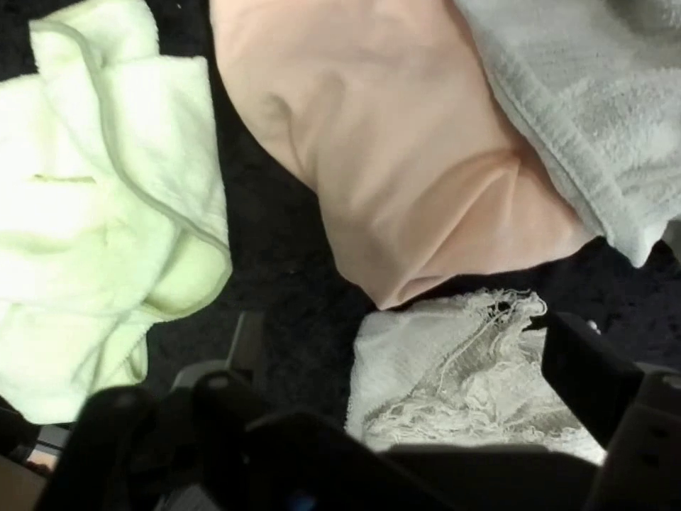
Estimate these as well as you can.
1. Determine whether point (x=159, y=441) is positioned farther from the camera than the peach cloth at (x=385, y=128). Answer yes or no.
no
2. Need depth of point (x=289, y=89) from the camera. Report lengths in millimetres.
245 mm
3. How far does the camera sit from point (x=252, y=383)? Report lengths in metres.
0.125 m
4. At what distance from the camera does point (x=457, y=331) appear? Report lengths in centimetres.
33.5 cm
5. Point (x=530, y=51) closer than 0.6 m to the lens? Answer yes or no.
yes
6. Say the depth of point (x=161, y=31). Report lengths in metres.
0.270 m
